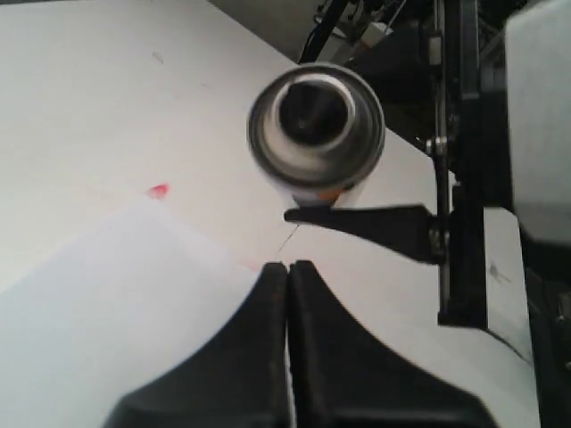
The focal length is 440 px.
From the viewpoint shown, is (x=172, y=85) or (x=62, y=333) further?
(x=172, y=85)

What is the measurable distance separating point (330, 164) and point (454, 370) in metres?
0.333

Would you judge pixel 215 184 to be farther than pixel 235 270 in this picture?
Yes

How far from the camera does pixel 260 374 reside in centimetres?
6.5

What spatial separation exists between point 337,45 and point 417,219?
3.049m

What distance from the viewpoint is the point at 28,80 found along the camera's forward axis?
17.20 inches

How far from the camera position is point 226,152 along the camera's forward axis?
0.501m

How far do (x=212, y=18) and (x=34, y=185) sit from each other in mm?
535

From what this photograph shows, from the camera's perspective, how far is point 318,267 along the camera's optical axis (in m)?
0.432

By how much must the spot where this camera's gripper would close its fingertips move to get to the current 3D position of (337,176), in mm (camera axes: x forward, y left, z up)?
(55, -20, 39)

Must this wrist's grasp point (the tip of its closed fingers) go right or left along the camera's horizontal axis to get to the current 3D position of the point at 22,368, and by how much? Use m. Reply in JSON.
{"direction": "left", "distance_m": 0.150}

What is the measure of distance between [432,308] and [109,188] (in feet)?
1.132

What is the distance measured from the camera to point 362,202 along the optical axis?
56.1 cm

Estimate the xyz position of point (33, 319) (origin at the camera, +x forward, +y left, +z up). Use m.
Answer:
(0.274, 0.154, -0.077)

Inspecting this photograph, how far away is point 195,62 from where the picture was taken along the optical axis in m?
0.630

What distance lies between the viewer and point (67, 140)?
0.400 meters

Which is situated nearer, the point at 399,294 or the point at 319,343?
the point at 319,343

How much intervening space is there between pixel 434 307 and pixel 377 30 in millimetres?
3472

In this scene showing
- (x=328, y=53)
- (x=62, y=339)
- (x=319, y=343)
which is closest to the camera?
(x=319, y=343)

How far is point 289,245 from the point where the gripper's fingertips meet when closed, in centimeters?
31.6

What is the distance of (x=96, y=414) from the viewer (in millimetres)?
253

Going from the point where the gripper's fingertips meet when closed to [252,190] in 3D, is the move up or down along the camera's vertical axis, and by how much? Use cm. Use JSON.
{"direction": "up", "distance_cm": 3.6}

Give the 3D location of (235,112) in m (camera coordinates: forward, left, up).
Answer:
(0.576, 0.064, 0.107)

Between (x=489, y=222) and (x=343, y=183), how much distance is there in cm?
60.6

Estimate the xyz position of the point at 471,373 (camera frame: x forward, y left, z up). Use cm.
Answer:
(42.7, -18.0, -17.2)

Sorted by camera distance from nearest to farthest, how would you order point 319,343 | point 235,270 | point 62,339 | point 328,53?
point 319,343
point 62,339
point 235,270
point 328,53

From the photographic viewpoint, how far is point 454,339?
0.451 metres
